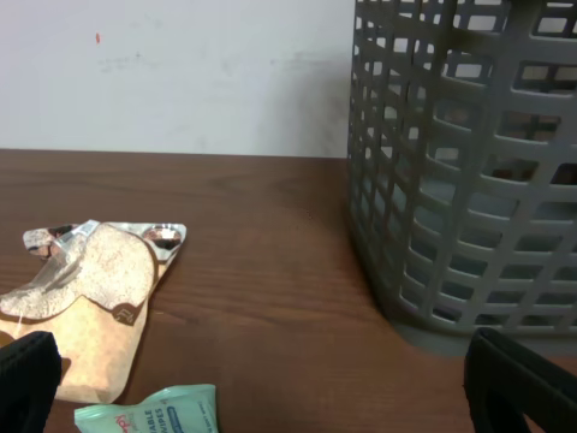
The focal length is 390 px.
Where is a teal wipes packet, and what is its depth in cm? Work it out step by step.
Position in the image: (177, 410)
Edge pixels: (77, 408), (214, 408)
Size in the image = 214 - 77 = 137 px
Real size ~ 8.2 cm
Distance = focal length * real size / size in the image = 390 * 8.2 / 137 = 23.3 cm
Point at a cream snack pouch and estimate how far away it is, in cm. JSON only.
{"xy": [81, 302], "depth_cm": 30.9}
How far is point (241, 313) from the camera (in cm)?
33.5
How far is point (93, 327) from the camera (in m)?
0.29
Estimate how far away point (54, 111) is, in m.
0.59
